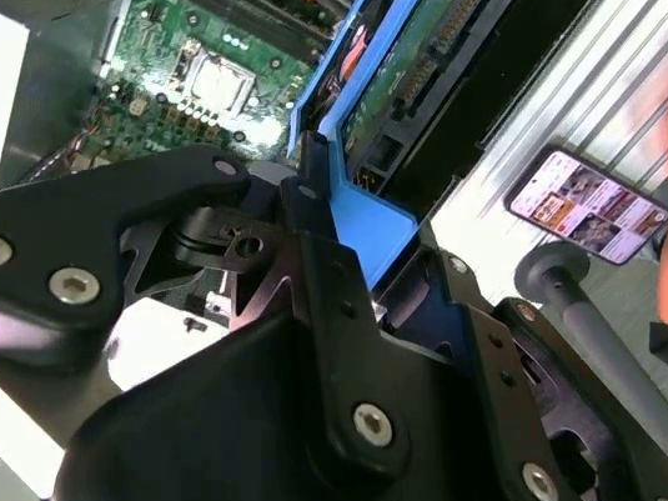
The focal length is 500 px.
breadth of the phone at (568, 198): 77mm
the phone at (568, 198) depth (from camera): 483mm
